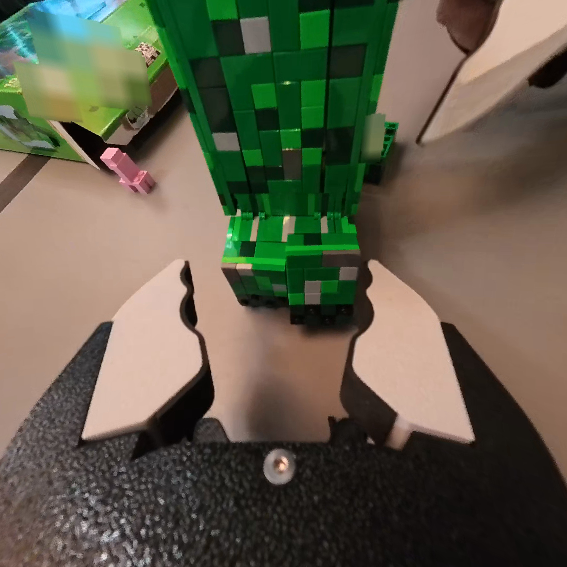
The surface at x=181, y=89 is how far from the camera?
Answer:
About 3.5 inches.
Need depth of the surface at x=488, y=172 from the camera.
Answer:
About 7.4 inches.
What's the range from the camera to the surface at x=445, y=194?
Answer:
About 7.3 inches.
